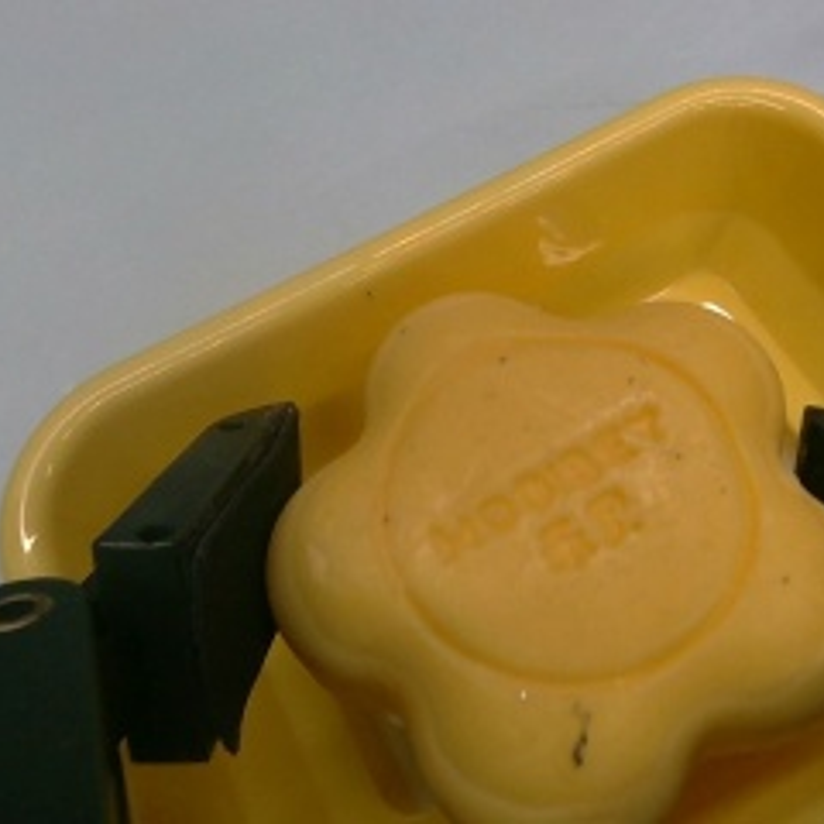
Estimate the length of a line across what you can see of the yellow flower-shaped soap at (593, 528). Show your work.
True size ≈ 5.8 cm
Endpoints: (333, 693), (780, 410)
Apparent size = √((780 - 333)² + (693 - 410)²) = 529 px
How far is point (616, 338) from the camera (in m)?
0.09
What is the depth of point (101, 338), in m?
0.14
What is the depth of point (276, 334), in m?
0.10
